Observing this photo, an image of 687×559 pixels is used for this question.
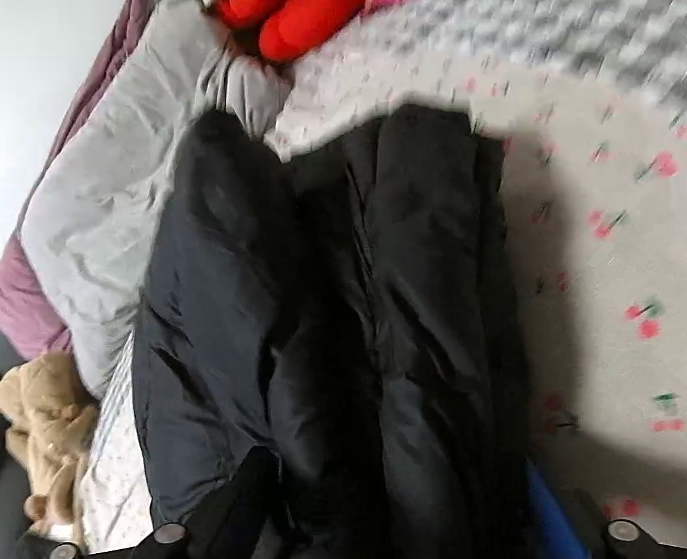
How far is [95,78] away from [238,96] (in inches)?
20.26

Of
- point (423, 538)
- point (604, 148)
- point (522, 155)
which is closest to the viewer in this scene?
point (423, 538)

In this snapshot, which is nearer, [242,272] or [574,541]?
[574,541]

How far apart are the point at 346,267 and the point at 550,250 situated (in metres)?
0.091

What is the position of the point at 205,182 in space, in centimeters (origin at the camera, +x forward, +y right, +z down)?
(15.4, -5.6, -4.0)

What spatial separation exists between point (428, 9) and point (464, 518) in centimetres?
48.9

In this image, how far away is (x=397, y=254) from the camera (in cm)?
12.5

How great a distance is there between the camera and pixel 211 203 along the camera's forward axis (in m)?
0.150

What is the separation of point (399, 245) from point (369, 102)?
0.296 meters

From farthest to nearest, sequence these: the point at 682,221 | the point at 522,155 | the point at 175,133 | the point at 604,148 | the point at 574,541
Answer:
the point at 175,133
the point at 522,155
the point at 604,148
the point at 682,221
the point at 574,541

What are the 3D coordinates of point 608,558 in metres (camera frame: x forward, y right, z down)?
(0.053, 0.052, 0.054)

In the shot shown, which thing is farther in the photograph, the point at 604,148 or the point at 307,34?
the point at 307,34

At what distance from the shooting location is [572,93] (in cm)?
18.6

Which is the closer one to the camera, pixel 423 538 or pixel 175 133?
pixel 423 538

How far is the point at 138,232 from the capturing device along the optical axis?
73.9 centimetres

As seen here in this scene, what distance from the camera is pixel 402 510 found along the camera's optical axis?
91mm

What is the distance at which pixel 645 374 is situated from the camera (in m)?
0.111

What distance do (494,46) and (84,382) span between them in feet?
3.444

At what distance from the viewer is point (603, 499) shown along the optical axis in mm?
102

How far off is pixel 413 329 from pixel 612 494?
0.091 meters

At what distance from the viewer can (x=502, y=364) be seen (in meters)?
0.127

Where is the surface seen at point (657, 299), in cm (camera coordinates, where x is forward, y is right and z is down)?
(11.7, 11.5, 0.3)

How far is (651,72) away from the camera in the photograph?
15.1 centimetres
